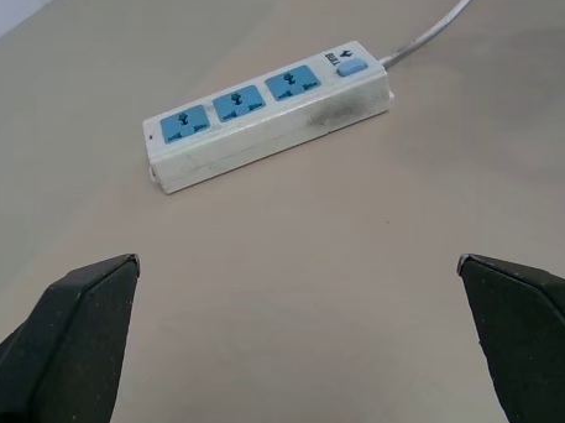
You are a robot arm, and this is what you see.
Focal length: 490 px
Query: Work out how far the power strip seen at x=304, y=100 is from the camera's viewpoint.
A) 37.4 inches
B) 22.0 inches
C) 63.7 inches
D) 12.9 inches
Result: D) 12.9 inches
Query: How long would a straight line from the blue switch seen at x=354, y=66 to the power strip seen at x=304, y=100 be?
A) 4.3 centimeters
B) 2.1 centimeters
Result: A) 4.3 centimeters
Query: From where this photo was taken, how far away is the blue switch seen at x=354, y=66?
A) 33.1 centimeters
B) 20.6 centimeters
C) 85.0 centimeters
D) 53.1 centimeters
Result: A) 33.1 centimeters
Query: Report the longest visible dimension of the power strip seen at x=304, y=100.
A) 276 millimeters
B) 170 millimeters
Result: B) 170 millimeters
